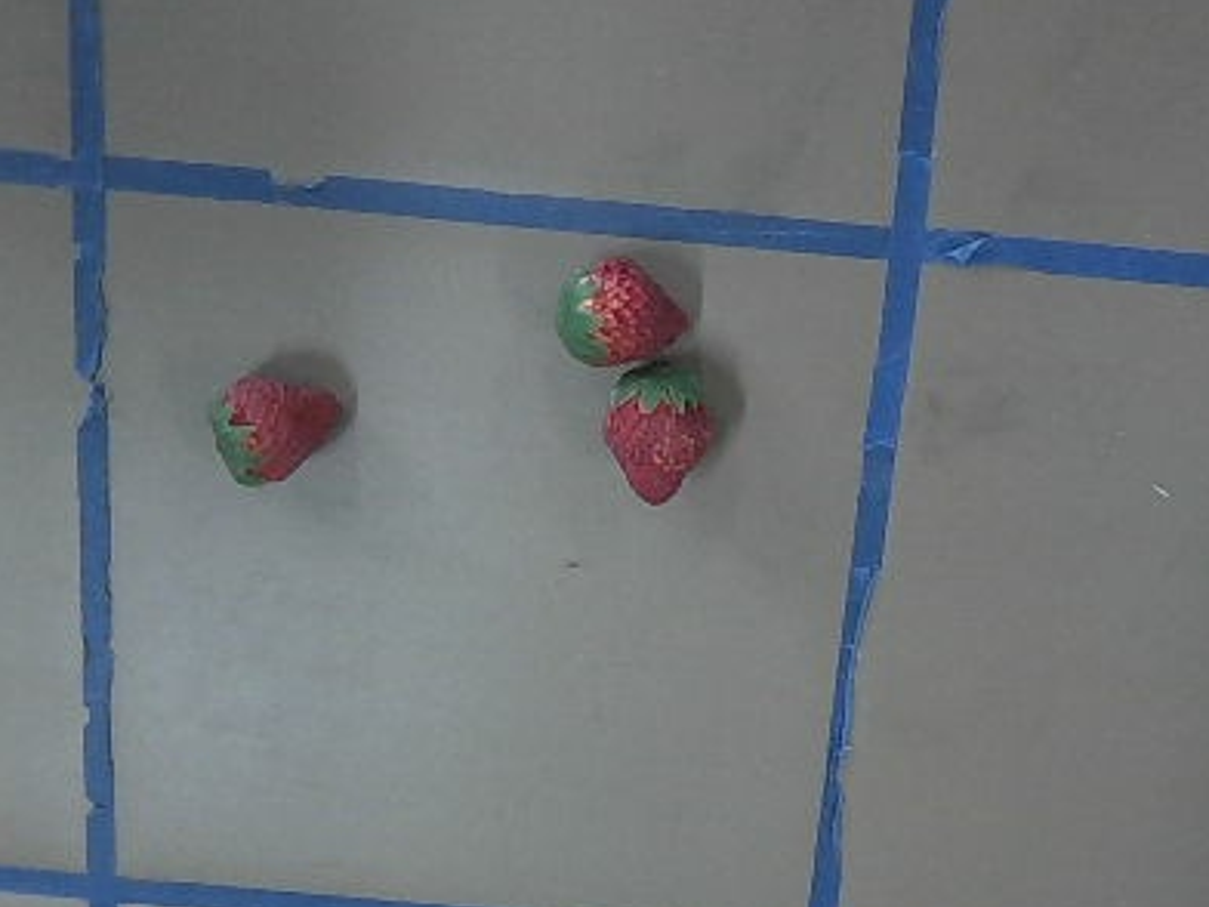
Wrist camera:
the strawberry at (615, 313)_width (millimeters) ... 31
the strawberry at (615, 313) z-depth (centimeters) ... 40.4
